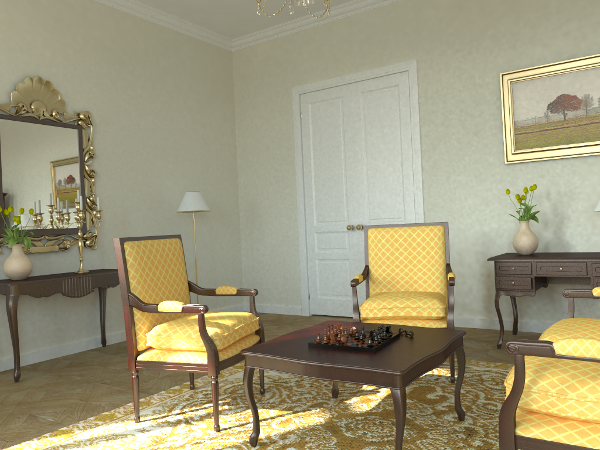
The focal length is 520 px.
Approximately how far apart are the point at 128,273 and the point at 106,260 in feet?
7.97

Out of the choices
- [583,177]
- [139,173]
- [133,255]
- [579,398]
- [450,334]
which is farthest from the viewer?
[139,173]

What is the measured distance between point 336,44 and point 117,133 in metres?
2.68

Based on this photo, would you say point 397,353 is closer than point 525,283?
Yes

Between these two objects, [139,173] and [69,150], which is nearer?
[69,150]

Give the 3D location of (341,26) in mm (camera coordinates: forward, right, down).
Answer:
(6032, 480, -2309)

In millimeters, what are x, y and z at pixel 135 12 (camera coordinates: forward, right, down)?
(5660, -1797, -2320)

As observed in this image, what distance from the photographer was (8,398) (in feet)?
11.9

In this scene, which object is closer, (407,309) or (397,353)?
(397,353)

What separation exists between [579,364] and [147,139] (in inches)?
196

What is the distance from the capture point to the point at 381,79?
5.77 m

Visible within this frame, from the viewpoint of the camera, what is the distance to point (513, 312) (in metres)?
4.82

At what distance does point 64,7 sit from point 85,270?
2.54 meters

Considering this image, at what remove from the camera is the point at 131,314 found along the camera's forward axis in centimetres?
301

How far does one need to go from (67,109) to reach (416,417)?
13.7ft

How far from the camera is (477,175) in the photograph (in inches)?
205

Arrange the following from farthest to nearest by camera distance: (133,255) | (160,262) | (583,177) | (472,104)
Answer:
1. (472,104)
2. (583,177)
3. (160,262)
4. (133,255)

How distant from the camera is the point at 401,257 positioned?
161 inches

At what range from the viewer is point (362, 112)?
233 inches

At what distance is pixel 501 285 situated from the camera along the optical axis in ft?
14.1

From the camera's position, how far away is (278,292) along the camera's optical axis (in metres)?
6.65

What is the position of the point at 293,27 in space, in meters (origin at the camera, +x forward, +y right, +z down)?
(6.35, -0.08, -2.42)

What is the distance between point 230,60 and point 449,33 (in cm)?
296
